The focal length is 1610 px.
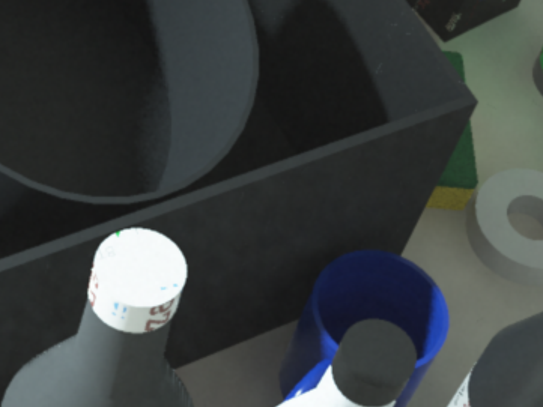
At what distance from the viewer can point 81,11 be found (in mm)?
834

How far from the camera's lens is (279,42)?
3.037 ft

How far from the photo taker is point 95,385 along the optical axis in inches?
22.42

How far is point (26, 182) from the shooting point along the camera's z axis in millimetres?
687

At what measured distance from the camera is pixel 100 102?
821 millimetres

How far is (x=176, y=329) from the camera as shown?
32.09 inches
